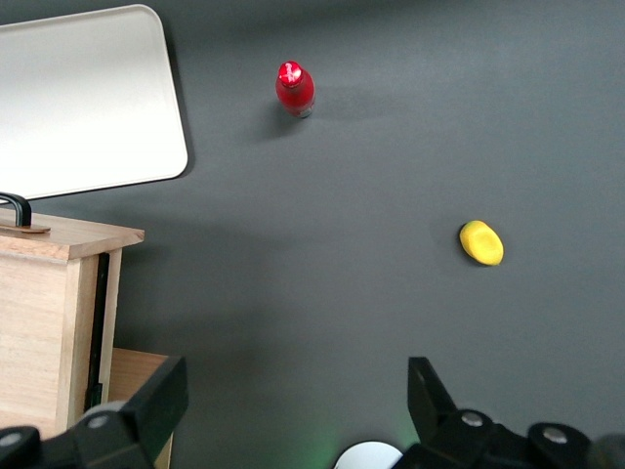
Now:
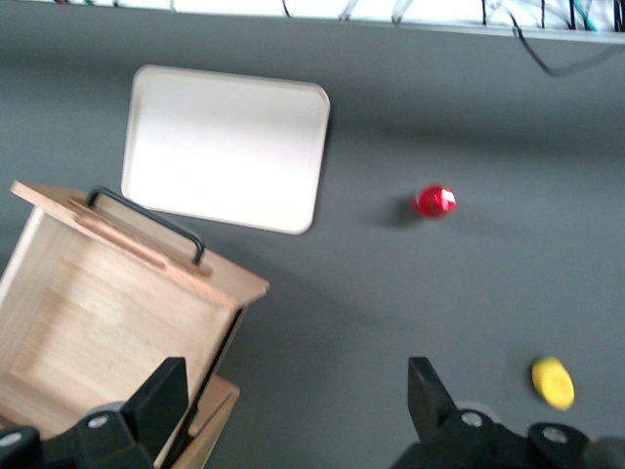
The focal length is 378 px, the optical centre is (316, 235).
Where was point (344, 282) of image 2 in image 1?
[246, 212]
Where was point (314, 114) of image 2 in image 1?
[150, 38]
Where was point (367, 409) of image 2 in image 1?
[314, 332]
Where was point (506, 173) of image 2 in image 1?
[374, 41]
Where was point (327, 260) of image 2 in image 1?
[221, 194]
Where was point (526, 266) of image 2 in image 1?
[424, 134]
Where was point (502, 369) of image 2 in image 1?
[431, 247]
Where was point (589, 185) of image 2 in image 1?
[461, 28]
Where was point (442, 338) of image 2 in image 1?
[364, 235]
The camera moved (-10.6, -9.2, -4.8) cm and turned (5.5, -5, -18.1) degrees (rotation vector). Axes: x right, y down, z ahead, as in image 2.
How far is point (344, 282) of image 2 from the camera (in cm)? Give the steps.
Match in image 1: (246, 212)
Lens distortion: small
With the camera's turn undone = (246, 212) rotated by (-5.5, 5, 18.1) degrees = (284, 233)
Parallax in x = 284 - 344 = -60 px
Pixels from centre = 284 - 316 = -32 px
Depth = (focal length · move right - pixels from centre · move ahead) / parallax = (378 · (-10.6) - (-32) · (-4.8)) / (-60) = (-4006.8 - 153.6) / (-60) = -4160.4 / (-60) = 69.3 cm
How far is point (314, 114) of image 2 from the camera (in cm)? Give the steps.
Match in image 1: (150, 38)
Lens distortion: small
With the camera's turn undone = (150, 38) rotated by (-5.5, 5, 18.1) degrees = (252, 53)
Parallax in x = 252 - 314 = -62 px
Pixels from centre = 252 - 316 = -64 px
Depth = (focal length · move right - pixels from centre · move ahead) / parallax = (378 · (-10.6) - (-64) · (-4.8)) / (-62) = (-4006.8 - 307.2) / (-62) = -4314 / (-62) = 69.6 cm
